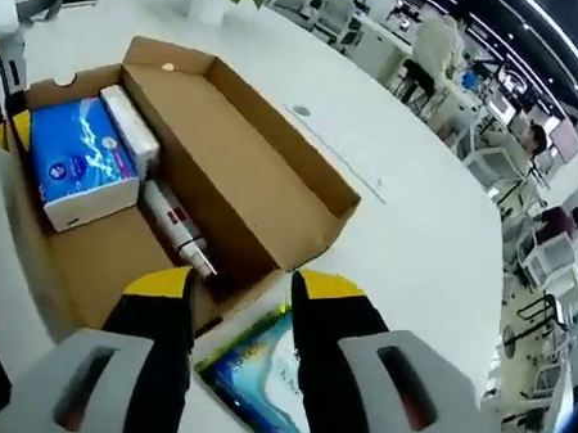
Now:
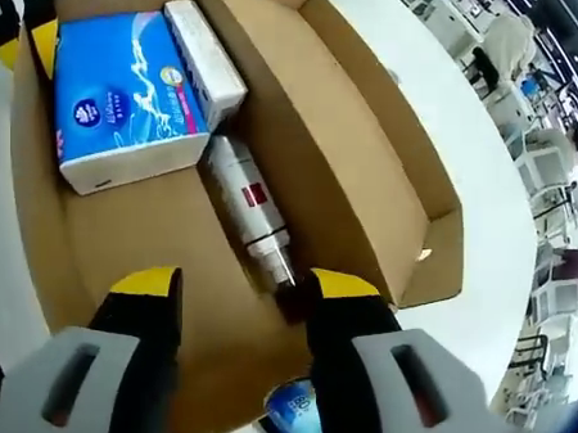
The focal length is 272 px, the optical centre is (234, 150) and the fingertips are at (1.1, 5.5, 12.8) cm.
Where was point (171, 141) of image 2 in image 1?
[114, 184]
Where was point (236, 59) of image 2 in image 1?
[151, 124]
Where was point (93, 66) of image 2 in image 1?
[57, 140]
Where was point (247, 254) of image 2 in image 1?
[179, 257]
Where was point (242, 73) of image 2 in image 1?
[155, 134]
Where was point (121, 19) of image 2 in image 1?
[72, 105]
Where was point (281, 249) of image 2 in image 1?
[202, 251]
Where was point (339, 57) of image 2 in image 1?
[239, 107]
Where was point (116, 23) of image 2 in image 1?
[68, 108]
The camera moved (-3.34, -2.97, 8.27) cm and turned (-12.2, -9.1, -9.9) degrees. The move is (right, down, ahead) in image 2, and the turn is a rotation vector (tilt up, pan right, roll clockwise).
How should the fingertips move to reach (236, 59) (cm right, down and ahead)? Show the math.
Match in image 1: (151, 124)
Lens distortion: too large to triangulate
Depth by eye ≈ 18.9 cm
Right of the camera ≈ 0.1 cm
Down from the camera ≈ -6.6 cm
From the fingertips = (right, down, depth) - fingertips = (0.1, -6.6, 18.9) - (1.1, 5.5, 12.8) = (-1.0, -12.1, 6.1) cm
Between the fingers? no
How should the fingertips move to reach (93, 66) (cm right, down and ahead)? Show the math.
Match in image 1: (57, 140)
Lens distortion: too large to triangulate
Depth by eye ≈ 16.2 cm
Right of the camera ≈ -9.7 cm
Down from the camera ≈ -5.8 cm
From the fingertips = (right, down, depth) - fingertips = (-9.7, -5.8, 16.2) - (1.1, 5.5, 12.8) = (-10.8, -11.3, 3.4) cm
Between the fingers? no
